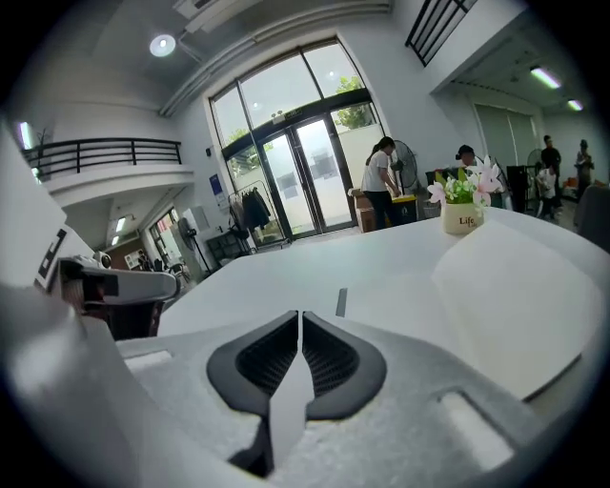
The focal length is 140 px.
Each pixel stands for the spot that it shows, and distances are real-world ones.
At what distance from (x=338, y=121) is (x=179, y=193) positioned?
4703 millimetres

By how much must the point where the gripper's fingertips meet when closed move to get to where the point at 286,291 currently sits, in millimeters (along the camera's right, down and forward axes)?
(-27, 63, 212)

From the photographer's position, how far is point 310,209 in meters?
3.092

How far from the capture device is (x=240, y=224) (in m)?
3.009

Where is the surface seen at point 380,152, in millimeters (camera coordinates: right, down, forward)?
(989, -1091, 1507)

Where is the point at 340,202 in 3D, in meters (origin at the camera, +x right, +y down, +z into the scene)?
(0.822, -0.793, 2.907)

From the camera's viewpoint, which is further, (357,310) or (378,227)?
(378,227)

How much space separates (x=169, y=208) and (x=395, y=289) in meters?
6.441

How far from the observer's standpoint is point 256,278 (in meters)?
0.423

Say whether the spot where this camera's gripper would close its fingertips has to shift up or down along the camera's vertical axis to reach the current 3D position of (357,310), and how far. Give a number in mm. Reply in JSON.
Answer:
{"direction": "down", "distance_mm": 55}

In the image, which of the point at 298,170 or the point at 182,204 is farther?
the point at 182,204

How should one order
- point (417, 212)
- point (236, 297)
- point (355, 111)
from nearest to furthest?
point (236, 297) < point (417, 212) < point (355, 111)

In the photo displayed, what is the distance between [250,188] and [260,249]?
154.8 centimetres

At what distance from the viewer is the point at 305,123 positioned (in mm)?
2496

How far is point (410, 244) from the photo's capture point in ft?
1.042

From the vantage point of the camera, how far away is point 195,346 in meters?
0.205

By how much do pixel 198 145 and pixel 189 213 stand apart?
5.880 ft

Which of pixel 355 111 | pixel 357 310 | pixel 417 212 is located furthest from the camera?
pixel 355 111

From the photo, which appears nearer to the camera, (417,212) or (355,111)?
(417,212)

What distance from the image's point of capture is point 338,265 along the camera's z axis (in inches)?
13.87

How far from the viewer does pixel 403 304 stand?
0.177 meters

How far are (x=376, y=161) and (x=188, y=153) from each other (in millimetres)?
4478

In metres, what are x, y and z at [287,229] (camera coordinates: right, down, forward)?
(-0.329, -0.263, 3.363)

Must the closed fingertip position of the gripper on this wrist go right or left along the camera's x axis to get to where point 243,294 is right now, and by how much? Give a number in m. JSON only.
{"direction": "left", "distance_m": 0.147}

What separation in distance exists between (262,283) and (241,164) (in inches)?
143.88

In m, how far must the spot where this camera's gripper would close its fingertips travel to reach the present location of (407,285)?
0.213

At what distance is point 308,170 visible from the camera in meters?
2.829
